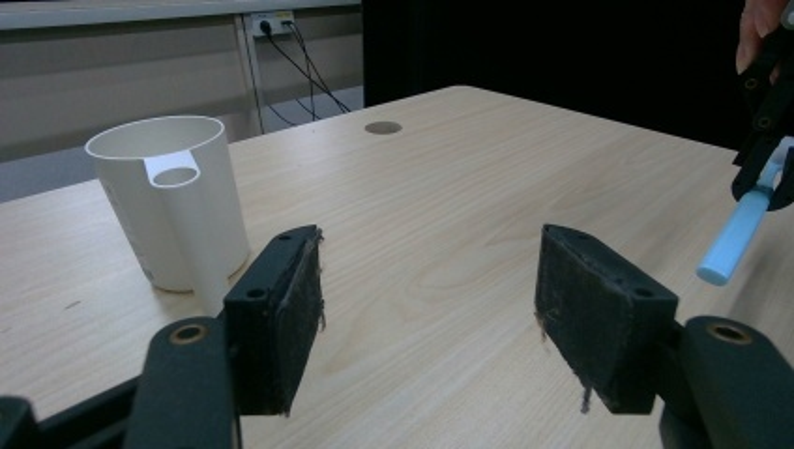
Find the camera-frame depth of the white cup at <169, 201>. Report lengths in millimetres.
Around 191 mm.
